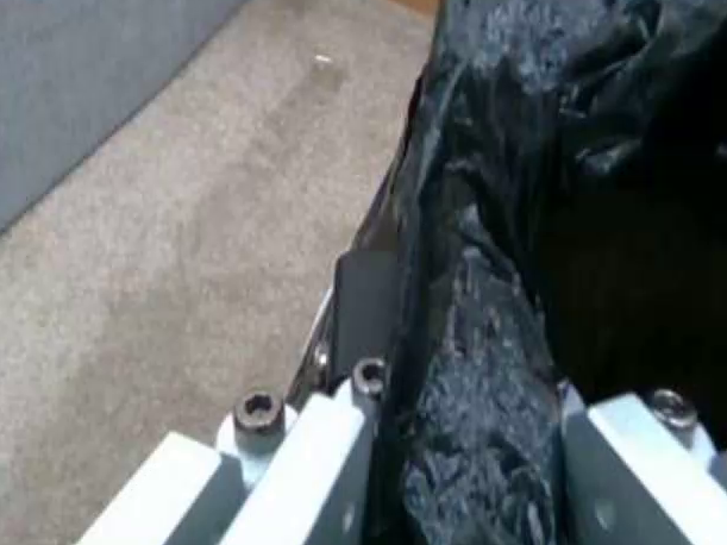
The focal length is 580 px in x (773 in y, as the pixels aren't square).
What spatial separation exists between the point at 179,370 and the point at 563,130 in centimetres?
43.7

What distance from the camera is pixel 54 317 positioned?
0.494 meters

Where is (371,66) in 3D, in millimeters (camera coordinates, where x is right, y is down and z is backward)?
(12, -217, -803)

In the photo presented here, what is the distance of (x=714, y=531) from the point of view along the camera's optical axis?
68 millimetres

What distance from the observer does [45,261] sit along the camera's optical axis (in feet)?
1.717

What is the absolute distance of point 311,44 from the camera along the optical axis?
800 millimetres

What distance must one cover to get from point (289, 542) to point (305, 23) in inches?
32.08

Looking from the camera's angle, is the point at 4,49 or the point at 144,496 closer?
the point at 144,496

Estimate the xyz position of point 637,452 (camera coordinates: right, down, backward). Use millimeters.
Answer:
(37, 18, -79)

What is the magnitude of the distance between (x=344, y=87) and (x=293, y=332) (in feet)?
1.057

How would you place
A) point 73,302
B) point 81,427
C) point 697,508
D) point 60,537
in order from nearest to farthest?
point 697,508, point 60,537, point 81,427, point 73,302

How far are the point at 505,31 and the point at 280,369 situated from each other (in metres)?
0.422

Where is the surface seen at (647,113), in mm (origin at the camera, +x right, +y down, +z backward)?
(53, -22, -106)

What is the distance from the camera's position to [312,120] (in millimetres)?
711

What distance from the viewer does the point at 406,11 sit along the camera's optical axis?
905 mm

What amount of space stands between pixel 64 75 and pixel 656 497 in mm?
578

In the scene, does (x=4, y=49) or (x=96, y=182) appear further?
(x=96, y=182)

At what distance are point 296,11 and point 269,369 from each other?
485 millimetres

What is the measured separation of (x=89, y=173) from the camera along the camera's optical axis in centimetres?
59.0

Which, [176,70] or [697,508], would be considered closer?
[697,508]

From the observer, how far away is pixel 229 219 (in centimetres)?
59.6

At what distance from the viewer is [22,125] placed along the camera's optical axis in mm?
506

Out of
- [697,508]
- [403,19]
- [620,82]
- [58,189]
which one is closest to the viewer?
[697,508]
